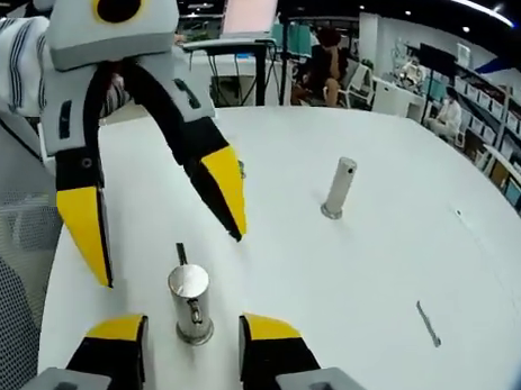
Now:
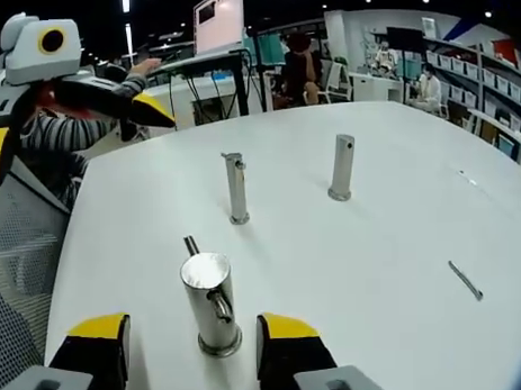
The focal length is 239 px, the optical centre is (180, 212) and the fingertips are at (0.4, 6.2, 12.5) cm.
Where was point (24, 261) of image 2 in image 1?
[21, 217]
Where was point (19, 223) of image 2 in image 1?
[19, 181]
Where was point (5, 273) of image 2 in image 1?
[3, 227]
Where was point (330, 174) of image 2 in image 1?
[326, 191]
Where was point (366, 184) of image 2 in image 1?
[360, 206]
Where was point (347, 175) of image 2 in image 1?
[342, 197]
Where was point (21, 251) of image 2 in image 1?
[20, 208]
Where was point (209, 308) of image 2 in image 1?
[187, 310]
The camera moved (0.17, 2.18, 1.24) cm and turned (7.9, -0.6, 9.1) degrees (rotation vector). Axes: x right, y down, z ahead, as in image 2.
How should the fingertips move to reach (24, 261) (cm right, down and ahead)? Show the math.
Same point in image 1: (21, 217)
Lens distortion: too large to triangulate
Depth by eye ≈ 21.4 cm
Right of the camera ≈ -16.8 cm
Down from the camera ≈ 5.3 cm
From the fingertips = (right, down, depth) - fingertips = (-16.8, 5.3, 21.4) - (0.4, 6.2, 12.5) = (-17.2, -0.9, 8.9) cm
Between the fingers? no
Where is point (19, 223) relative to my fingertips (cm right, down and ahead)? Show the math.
Same point in image 1: (19, 181)
Lens distortion: too large to triangulate
Depth by eye ≈ 23.4 cm
Right of the camera ≈ -18.8 cm
Down from the camera ≈ 1.2 cm
From the fingertips = (right, down, depth) - fingertips = (-18.8, 1.2, 23.4) - (0.4, 6.2, 12.5) = (-19.2, -5.0, 10.9) cm
Between the fingers? no
